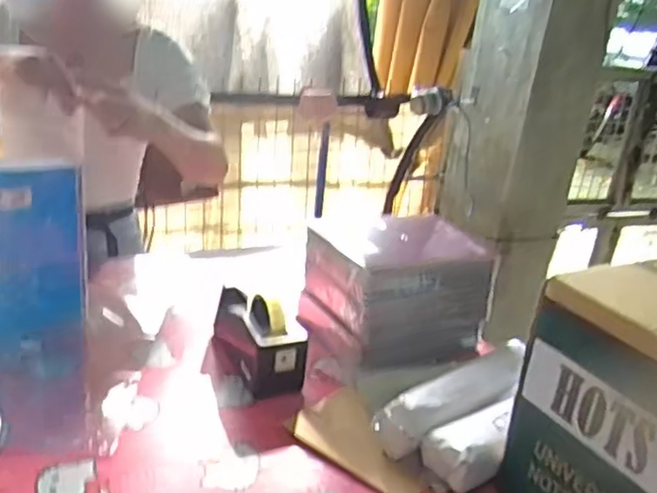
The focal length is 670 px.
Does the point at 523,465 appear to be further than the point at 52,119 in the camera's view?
No

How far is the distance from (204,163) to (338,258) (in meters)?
0.37

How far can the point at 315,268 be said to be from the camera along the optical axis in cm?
112.7

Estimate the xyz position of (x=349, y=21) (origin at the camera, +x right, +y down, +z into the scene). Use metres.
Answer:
(0.067, -0.703, 2.105)

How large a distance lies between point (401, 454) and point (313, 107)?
1.42m

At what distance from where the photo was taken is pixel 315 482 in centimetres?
80.5

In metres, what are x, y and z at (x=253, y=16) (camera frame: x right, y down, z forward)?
(-0.222, -0.679, 1.990)

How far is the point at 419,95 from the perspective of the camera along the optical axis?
222.6cm

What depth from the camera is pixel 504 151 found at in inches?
85.31

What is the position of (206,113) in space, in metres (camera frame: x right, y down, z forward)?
(-0.243, -0.264, 1.340)

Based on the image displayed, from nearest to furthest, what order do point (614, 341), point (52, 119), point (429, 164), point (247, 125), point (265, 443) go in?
point (614, 341), point (265, 443), point (52, 119), point (247, 125), point (429, 164)

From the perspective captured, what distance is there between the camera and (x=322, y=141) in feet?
6.96

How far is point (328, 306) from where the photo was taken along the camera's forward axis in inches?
42.87

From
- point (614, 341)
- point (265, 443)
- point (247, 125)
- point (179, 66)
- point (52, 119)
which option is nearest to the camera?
point (614, 341)

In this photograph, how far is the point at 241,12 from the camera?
1983mm

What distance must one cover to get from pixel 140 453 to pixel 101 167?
727 millimetres

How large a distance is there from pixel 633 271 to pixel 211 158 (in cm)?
77.0

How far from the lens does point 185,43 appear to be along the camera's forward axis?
196.2 centimetres

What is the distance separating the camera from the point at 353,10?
6.898 feet

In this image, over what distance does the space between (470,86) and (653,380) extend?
5.753ft

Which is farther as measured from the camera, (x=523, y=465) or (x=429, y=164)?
(x=429, y=164)

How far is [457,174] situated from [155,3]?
1126 millimetres

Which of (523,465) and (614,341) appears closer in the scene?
(614,341)
